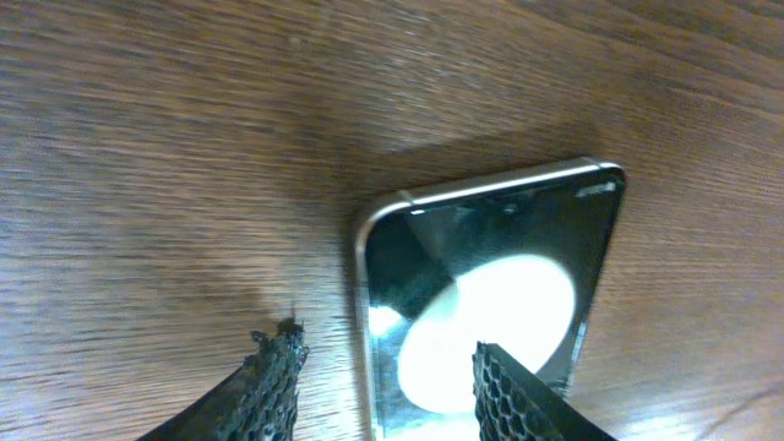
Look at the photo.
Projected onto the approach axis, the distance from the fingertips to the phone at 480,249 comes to 9 millimeters.
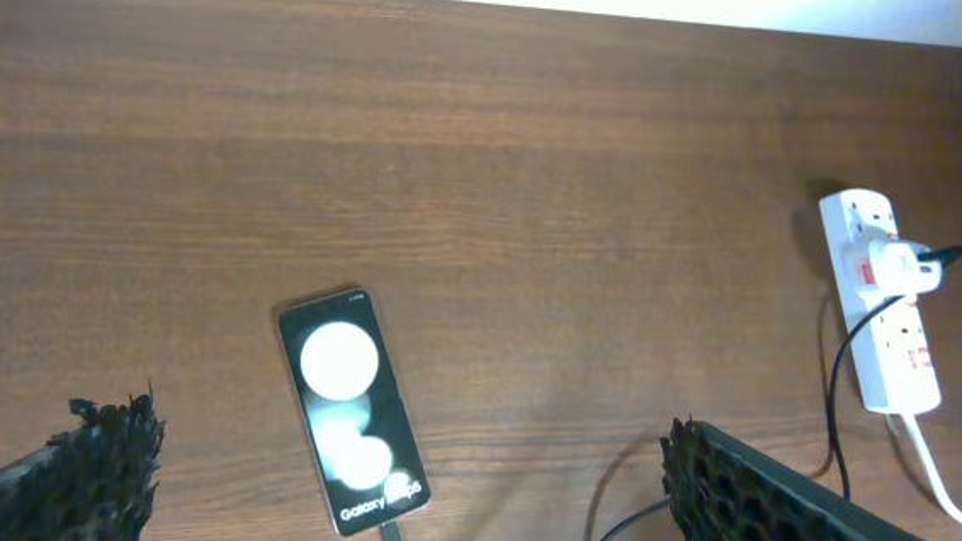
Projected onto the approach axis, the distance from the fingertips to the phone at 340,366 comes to 257 millimeters.
